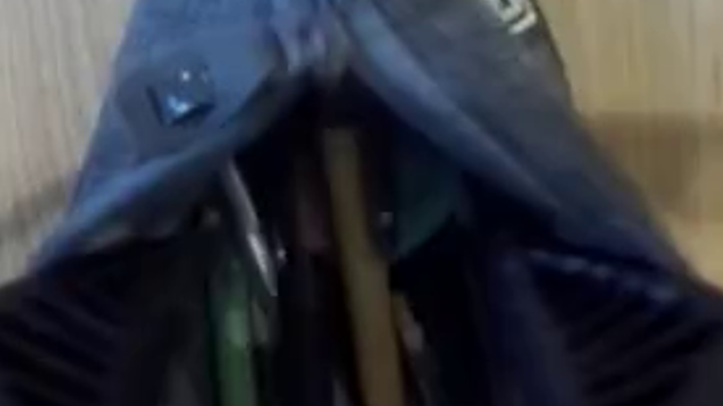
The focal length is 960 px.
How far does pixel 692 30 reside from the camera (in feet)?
0.859

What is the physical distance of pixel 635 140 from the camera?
263 mm

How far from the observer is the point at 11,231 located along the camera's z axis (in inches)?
10.12

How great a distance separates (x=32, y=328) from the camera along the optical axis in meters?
0.152

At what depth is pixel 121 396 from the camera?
0.139 metres

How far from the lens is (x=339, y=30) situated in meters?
0.183

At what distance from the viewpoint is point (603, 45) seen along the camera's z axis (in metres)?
0.261

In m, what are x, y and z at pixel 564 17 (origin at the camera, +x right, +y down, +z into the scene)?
(0.055, -0.050, 0.260)

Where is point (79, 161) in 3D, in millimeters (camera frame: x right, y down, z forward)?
(-76, -11, 256)

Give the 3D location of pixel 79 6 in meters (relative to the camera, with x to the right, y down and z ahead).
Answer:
(-0.075, -0.052, 0.254)

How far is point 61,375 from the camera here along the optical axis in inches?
5.61

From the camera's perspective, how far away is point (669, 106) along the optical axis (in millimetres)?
263
